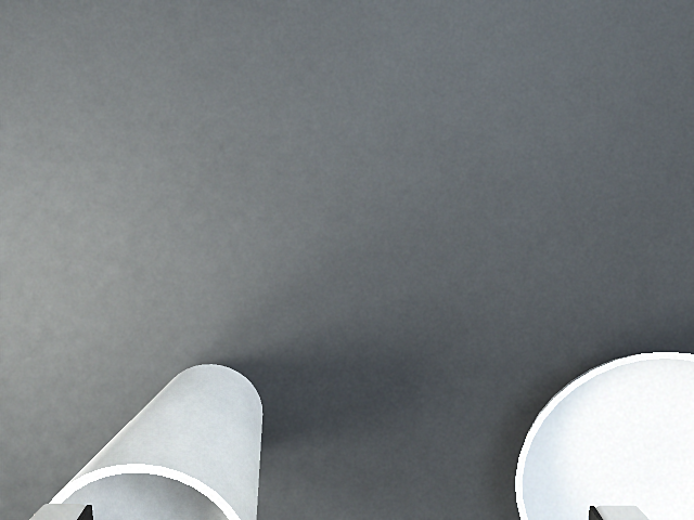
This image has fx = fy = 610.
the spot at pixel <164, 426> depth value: 22 cm
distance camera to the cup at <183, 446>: 21 cm
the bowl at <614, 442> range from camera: 30 cm
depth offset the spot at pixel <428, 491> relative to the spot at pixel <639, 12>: 5 cm
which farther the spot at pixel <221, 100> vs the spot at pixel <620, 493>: The spot at pixel <620, 493>
